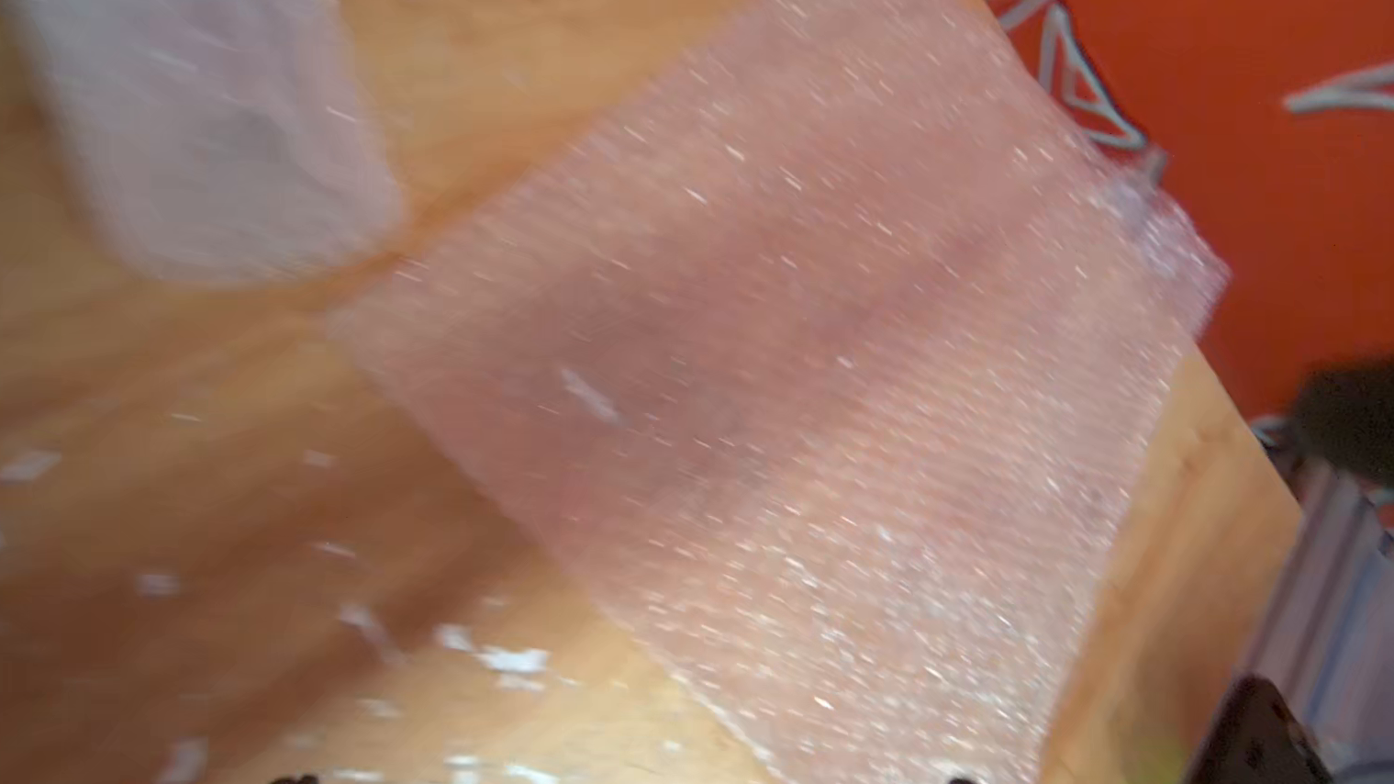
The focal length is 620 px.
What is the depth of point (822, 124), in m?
0.307
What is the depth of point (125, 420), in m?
0.174
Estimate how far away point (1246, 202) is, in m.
0.406
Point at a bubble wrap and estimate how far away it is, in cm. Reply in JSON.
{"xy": [794, 351], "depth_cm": 26.6}
